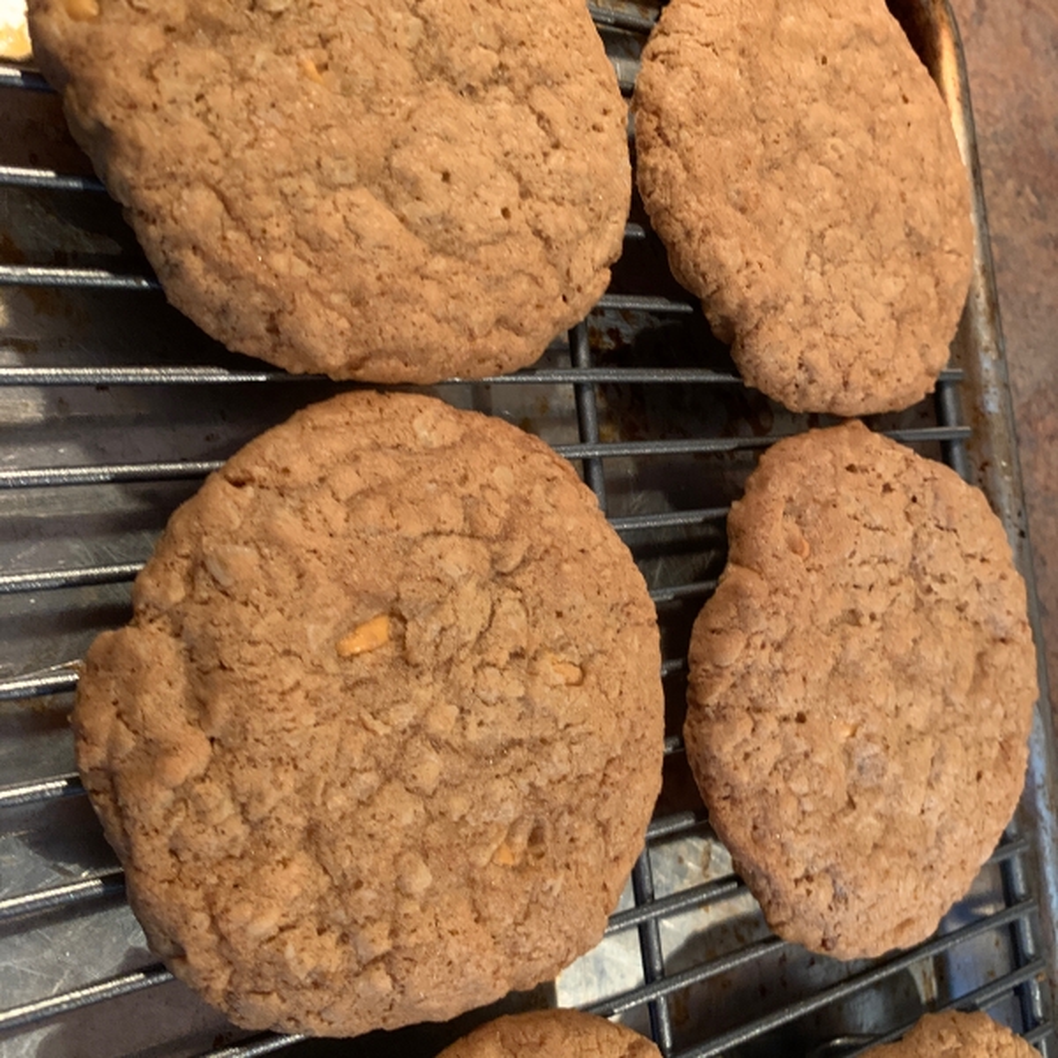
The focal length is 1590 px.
I'm about to grab the cookie near column 376, row 720. How wide is it? Report lengths in cm. Digits only.
8.5
